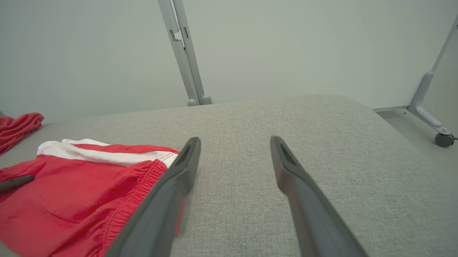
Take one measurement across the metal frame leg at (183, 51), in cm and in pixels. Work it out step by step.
True size ≈ 7.0 cm
Endpoints: (174, 54), (193, 49)
Apparent size = √((193 − 174)² + (54 − 49)²) = 20 px
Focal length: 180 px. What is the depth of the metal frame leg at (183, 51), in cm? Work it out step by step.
Distance = focal length × true size / apparent size = 180 × 7.0 / 20 = 63.0 cm
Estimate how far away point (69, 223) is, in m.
0.193
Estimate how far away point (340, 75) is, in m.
0.670
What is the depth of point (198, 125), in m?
0.329
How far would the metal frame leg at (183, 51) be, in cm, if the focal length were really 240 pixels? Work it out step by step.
Distance = focal length × true size / apparent size = 240 × 7.0 / 20 = 84.0 cm
